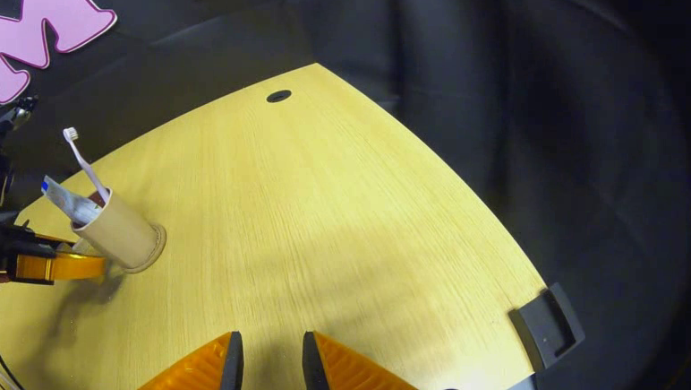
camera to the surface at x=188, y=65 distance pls Around 20.5 inches
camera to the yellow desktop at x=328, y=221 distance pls Around 12.3 inches
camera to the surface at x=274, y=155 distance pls Around 16.4 inches
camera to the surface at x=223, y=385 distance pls Around 3.3 inches
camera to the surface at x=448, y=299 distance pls Around 9.1 inches
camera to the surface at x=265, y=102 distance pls Around 21.7 inches
